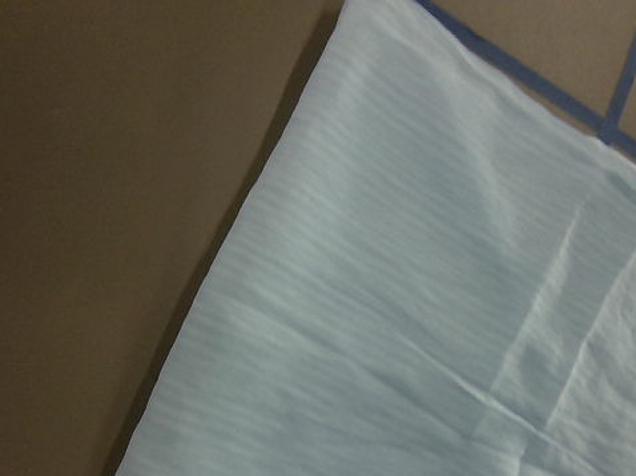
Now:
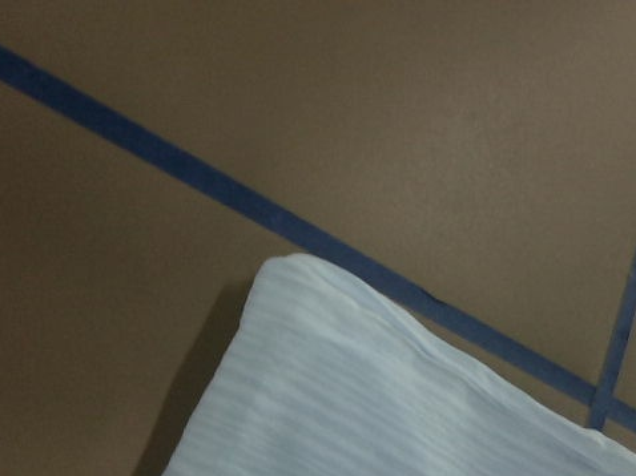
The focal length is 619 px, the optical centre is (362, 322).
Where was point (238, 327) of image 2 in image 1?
[334, 28]
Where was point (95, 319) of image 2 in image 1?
[243, 11]
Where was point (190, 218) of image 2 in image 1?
out of view
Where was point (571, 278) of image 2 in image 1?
[583, 24]
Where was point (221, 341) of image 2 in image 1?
[323, 36]
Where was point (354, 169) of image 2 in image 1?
out of view
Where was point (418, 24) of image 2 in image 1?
out of view
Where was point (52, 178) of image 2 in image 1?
out of view
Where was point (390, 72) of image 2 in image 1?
out of view
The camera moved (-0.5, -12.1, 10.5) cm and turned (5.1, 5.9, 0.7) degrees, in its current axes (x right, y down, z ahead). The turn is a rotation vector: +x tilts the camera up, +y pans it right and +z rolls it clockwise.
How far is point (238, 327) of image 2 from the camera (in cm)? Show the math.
Match in image 1: (334, 28)
Lens distortion: small
Without the rotation = (334, 28) rotated by (-5.1, -5.9, -0.7) degrees = (269, 91)
Disparity in y = 91 - 327 = -236 px
Pixels from centre = 91 - 322 = -231 px
Depth = (focal length * move down - pixels from centre * move ahead) / disparity = (619 * (-12.1) - (-231) * 10.5) / (-236) = (-7489.9 - (-2425.5)) / (-236) = -5064.4 / (-236) = 21.5 cm
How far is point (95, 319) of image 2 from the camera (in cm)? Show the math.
Match in image 1: (243, 11)
Lens distortion: small
Without the rotation = (243, 11) rotated by (-5.1, -5.9, -0.7) degrees = (178, 72)
Disparity in y = 72 - 319 = -247 px
Pixels from centre = 72 - 322 = -250 px
Depth = (focal length * move down - pixels from centre * move ahead) / disparity = (619 * (-12.1) - (-250) * 10.5) / (-247) = (-7489.9 - (-2625)) / (-247) = -4864.9 / (-247) = 19.7 cm
